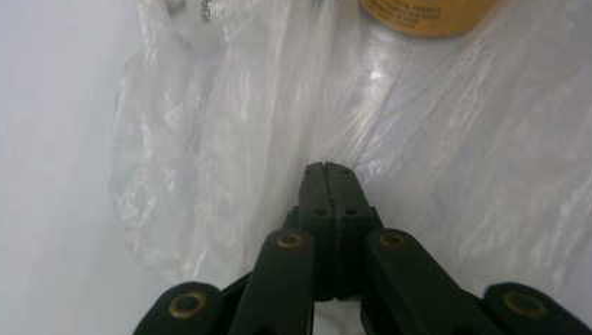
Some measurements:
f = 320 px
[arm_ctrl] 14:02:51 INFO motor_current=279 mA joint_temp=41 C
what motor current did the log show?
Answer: 279 mA
Please tell me the depth of the bag at pixel (225,141) as seen from the camera. I need it in cm. Answer in a sentence.
Answer: In camera coordinates, the bag at pixel (225,141) has a depth of 12.7 centimetres.
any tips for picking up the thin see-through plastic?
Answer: Pinch a raised fold gently and lift slowly so the thin film doesn't tear or slip.
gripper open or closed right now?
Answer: It's closed, with the two fingertips together.
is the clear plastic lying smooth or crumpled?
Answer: It's crumpled, with wrinkles all over.
